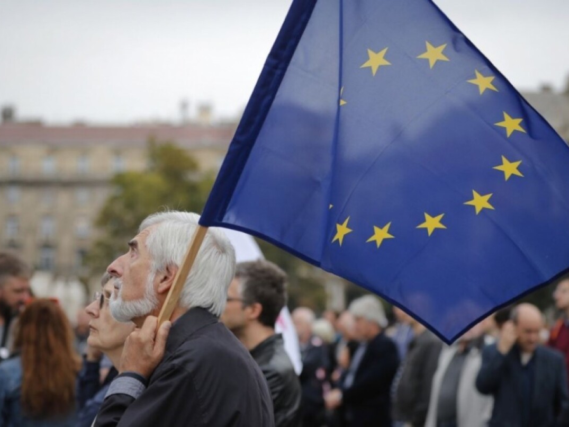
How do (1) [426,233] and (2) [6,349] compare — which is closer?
(1) [426,233]

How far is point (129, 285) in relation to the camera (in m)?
3.36

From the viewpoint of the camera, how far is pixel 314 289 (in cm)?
7401

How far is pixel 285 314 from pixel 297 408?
2.76 meters

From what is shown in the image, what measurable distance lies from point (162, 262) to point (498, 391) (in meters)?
4.79

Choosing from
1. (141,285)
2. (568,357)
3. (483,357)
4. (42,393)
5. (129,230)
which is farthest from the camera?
(129,230)

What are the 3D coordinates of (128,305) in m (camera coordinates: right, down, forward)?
(-0.49, 0.29, 3.35)

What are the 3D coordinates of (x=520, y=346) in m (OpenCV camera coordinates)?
(1.68, 0.94, 7.62)

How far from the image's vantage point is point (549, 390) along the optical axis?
7547 millimetres

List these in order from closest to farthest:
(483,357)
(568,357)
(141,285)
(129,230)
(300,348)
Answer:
(141,285) < (483,357) < (568,357) < (300,348) < (129,230)

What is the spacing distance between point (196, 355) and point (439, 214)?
1.11m

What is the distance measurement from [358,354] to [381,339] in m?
0.33

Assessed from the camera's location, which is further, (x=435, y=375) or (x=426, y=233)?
(x=435, y=375)

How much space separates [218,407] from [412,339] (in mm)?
7537

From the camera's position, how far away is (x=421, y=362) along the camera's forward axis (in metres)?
9.51

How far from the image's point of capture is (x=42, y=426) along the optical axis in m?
5.84

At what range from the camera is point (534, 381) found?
7.52 m

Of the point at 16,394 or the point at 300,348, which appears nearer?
the point at 16,394

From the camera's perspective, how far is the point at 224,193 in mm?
3300

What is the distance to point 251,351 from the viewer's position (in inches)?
211

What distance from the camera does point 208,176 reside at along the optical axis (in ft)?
240

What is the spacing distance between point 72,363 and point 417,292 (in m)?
2.90

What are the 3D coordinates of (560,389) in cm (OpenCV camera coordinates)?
(195, 124, 757)
